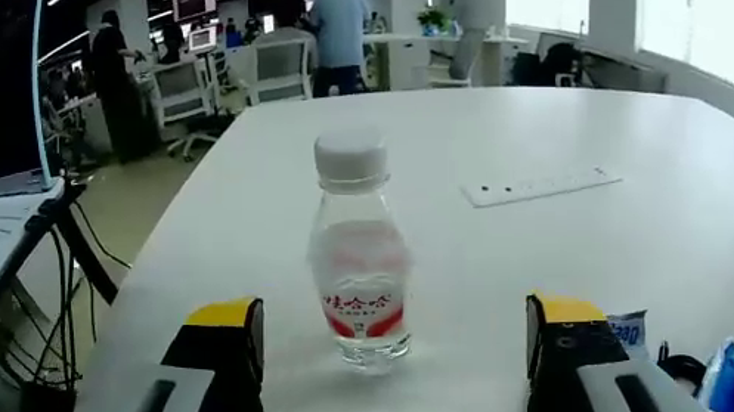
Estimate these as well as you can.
Input: Could you estimate how far the bottle is from the camera?
Output: Roughly 142 mm.
Input: I'm about to grab the bottle. How wide is it?
Output: Roughly 46 mm.
